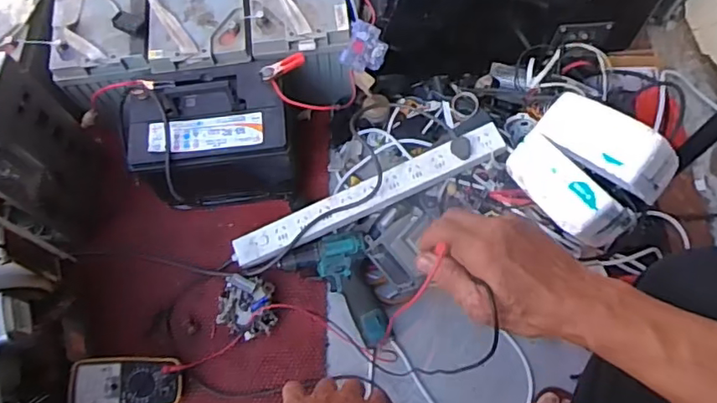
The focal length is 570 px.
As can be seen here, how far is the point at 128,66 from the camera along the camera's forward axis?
0.931 meters

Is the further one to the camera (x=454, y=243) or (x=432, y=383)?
(x=432, y=383)

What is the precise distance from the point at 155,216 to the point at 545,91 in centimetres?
72.7

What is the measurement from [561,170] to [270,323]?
507 millimetres

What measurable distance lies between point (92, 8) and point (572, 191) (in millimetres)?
812

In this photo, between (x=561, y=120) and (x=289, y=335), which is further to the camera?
(x=289, y=335)

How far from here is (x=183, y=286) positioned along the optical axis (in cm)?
97.4

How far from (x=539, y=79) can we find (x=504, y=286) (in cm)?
64.1

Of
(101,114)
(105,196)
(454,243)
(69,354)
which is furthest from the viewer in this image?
(105,196)

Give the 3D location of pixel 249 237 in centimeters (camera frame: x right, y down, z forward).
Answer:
(-19.2, 6.3, 98.9)

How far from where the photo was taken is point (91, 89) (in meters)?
0.948

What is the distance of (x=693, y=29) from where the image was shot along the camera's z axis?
1.127 meters

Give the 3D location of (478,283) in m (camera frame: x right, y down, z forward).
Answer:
(0.094, 0.065, 0.455)

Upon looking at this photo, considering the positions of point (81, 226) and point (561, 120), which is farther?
point (81, 226)

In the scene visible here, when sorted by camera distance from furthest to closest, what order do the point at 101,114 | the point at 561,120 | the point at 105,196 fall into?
the point at 105,196, the point at 101,114, the point at 561,120

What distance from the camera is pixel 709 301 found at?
444mm

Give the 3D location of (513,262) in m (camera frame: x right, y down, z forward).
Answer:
(0.118, 0.047, 0.441)

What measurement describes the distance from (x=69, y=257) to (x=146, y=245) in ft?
0.424

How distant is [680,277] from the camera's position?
46.8 cm

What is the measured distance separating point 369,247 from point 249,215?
0.768 ft

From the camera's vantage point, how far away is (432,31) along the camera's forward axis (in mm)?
1077

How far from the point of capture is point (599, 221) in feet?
2.371

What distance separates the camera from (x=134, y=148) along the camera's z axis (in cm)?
88.1
